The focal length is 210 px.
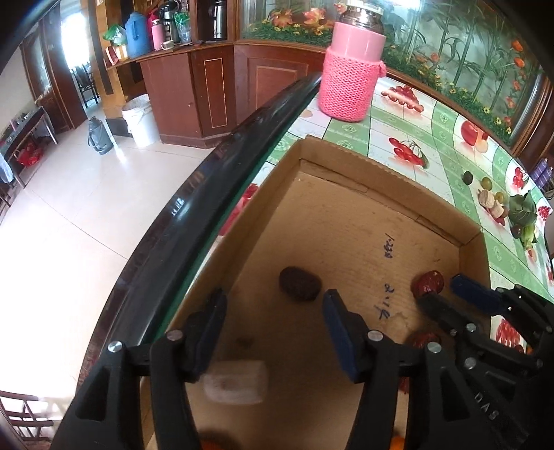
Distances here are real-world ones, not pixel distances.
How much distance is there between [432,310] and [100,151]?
2.170m

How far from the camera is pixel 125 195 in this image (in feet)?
3.594

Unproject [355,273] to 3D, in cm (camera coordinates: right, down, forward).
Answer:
(5.8, 2.5, 14.4)

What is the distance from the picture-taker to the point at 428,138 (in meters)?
0.277

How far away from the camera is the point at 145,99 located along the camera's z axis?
1117 mm

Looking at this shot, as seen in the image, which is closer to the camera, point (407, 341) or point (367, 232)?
point (407, 341)

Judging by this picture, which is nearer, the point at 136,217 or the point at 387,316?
the point at 387,316

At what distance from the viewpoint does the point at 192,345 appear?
0.234ft

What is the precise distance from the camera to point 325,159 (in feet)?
0.559

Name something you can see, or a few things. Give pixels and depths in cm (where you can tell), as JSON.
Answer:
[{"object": "cardboard box", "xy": [364, 163], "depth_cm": 15.7}, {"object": "red date", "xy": [423, 339], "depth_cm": 11.0}, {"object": "orange fruit", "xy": [397, 443]}]

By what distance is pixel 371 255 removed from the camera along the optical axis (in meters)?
0.151

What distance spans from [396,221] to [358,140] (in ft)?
0.425

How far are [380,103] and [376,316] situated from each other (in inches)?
15.17

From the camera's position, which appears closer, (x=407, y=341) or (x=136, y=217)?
(x=407, y=341)

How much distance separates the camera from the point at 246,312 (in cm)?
12.7

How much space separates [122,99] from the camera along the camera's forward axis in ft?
3.667

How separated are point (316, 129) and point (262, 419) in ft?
0.954

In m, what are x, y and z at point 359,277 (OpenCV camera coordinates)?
(0.062, 0.028, 0.142)
